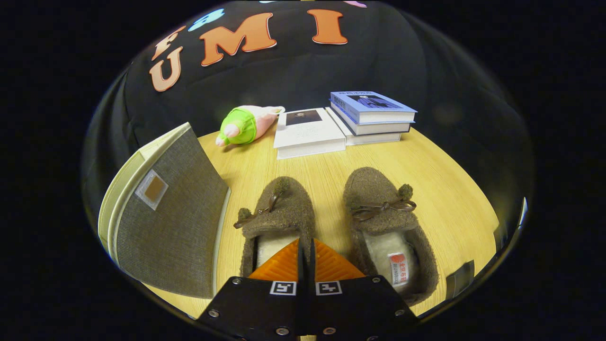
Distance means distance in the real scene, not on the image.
Operator: How long would a straight line from the point at 236,121 to the point at 193,117 be?
Robot: About 20.5 in.
Operator: Would the point at 236,121 be farther from the viewpoint than the point at 193,117?
Robot: No.
Operator: Let me know whether the point at 312,262 is farther from the camera than 2 in.
Robot: Yes.
Operator: The point at 358,282 closer than the point at 316,94?
Robot: Yes.
Operator: Work out how far the point at 325,182 is from the camera's viewpoint.
Robot: About 10.7 in.
Operator: Please verify whether the lens is less than 11 in from the point at 268,131.
Robot: No.
